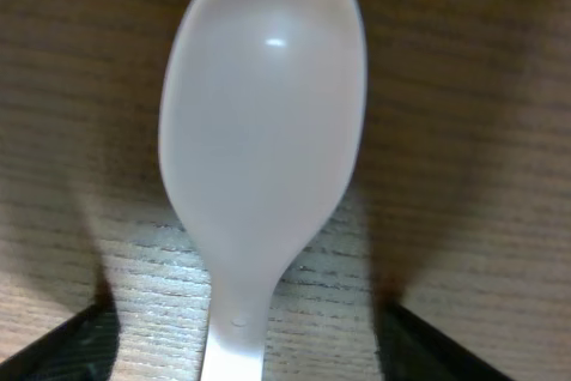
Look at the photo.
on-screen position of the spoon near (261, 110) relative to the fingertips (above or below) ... above
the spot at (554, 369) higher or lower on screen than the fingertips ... lower
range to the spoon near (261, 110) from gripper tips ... 2.2 inches
